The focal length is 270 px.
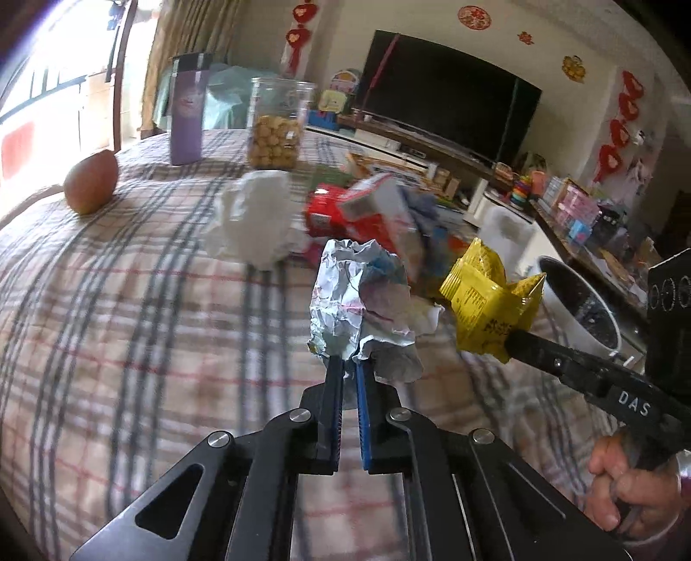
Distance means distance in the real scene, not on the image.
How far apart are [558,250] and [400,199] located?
99.1 centimetres

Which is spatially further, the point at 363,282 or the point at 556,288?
the point at 556,288

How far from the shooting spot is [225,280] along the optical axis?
0.594 ft

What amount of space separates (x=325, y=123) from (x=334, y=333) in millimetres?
1967

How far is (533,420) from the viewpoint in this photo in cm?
15.8

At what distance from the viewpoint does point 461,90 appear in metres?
1.218

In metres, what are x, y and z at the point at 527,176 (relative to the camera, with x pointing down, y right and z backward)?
(-0.775, 1.154, -1.319)

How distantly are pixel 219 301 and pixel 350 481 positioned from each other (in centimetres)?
14.1

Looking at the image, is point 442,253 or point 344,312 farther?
point 442,253

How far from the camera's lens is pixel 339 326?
4.50 inches

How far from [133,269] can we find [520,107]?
1.981 meters

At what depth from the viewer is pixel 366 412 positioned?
80 mm

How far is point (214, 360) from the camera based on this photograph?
143 millimetres

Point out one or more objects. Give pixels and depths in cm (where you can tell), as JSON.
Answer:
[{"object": "white crumpled tissue", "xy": [255, 220], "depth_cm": 17.3}, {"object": "apple", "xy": [90, 184]}, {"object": "wrapper", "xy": [487, 302], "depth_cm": 13.3}, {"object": "biscuit jar", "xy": [277, 125], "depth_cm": 32.4}, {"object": "purple flask", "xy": [187, 110], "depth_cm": 27.7}, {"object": "checked tablecloth", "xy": [130, 302], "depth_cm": 14.4}]

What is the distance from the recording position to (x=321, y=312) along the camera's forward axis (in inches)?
4.64

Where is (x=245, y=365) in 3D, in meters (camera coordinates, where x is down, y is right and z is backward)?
(0.042, -0.062, -0.147)

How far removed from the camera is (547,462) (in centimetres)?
13.2

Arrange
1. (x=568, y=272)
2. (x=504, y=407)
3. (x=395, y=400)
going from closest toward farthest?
(x=395, y=400) → (x=504, y=407) → (x=568, y=272)
